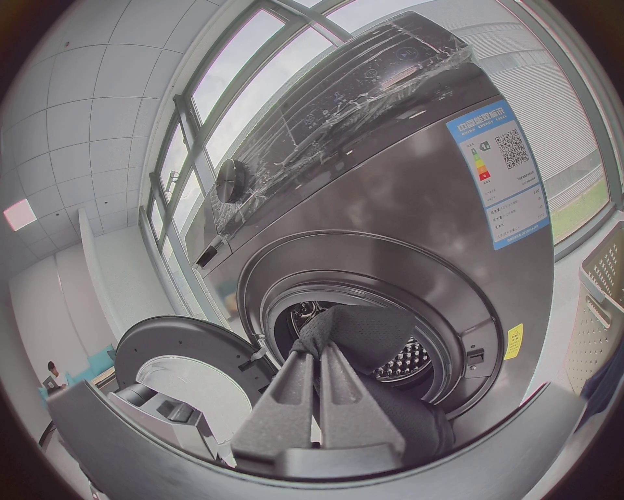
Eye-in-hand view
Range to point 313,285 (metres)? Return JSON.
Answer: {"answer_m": 0.208}
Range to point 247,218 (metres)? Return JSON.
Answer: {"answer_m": 0.213}
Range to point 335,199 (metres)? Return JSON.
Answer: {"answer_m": 0.152}
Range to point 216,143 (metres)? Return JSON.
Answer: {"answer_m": 1.244}
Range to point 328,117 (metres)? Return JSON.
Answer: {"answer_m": 0.122}
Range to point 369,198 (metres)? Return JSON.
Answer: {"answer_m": 0.137}
